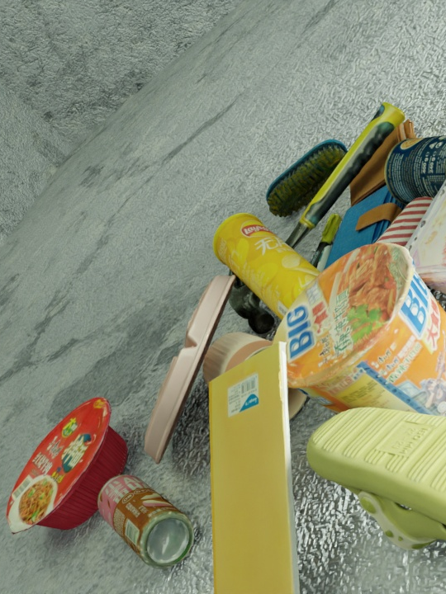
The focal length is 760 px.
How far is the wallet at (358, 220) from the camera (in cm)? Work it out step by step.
Edge pixels: (330, 252), (401, 205)
Actual size across the view ≈ 10.0 cm
Size in the image = √((401 − 330)² + (252 − 205)²) = 85 px
Depth = focal length × actual size / size in the image = 760 × 10.0 / 85 = 89.4 cm
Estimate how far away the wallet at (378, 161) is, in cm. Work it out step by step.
Edge pixels: (413, 125), (351, 204)
Actual size across the view ≈ 13.0 cm
Size in the image = √((413 − 351)² + (204 − 125)²) = 100 px
Depth = focal length × actual size / size in the image = 760 × 13.0 / 100 = 98.8 cm
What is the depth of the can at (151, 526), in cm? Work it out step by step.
Edge pixels: (109, 479), (184, 558)
Actual size across the view ≈ 11.3 cm
Size in the image = √((184 − 109)² + (558 − 479)²) = 109 px
Depth = focal length × actual size / size in the image = 760 × 11.3 / 109 = 78.8 cm
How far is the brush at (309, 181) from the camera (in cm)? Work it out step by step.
Edge pixels: (341, 141), (271, 212)
Actual size across the view ≈ 14.6 cm
Size in the image = √((341 − 271)² + (212 − 141)²) = 100 px
Depth = focal length × actual size / size in the image = 760 × 14.6 / 100 = 111.0 cm
